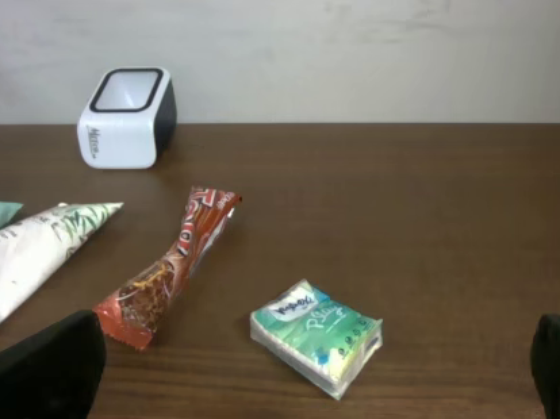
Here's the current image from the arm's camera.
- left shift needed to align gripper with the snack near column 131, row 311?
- yes
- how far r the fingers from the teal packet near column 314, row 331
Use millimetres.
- 190 mm
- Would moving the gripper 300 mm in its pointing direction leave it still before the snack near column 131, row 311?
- no
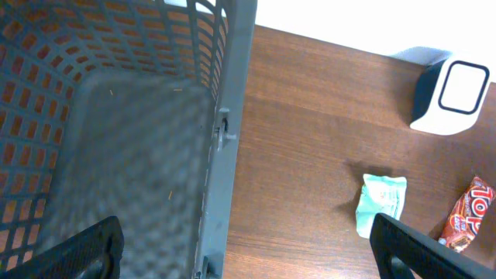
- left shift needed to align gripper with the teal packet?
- no
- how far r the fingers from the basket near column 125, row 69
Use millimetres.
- 431 mm
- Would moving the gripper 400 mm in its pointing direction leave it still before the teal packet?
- no
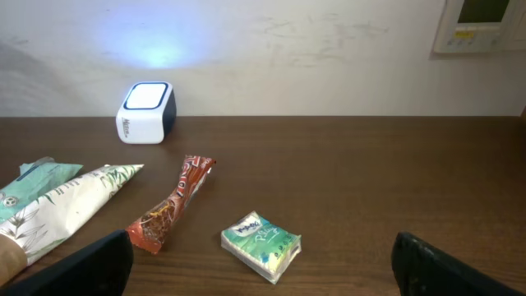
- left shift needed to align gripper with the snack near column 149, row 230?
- yes
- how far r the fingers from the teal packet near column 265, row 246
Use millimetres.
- 186 mm
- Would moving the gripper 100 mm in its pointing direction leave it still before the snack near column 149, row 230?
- yes
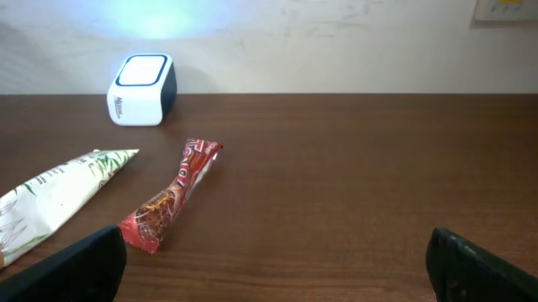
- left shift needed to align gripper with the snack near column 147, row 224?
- yes
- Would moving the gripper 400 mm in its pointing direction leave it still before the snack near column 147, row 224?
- no
